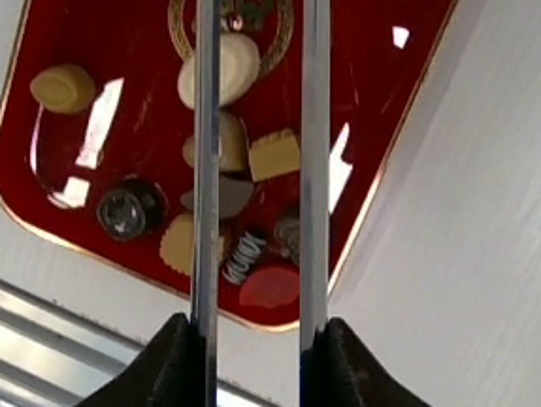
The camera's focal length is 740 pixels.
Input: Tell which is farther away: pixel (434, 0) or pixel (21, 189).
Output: Pixel (21, 189).
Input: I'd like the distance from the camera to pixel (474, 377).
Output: Depth: 33.5 cm.
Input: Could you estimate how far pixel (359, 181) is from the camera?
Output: Looks like 31.9 cm.
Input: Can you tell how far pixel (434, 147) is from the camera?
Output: 31.4 cm from the camera.
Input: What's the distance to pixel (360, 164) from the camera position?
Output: Roughly 31.8 cm.
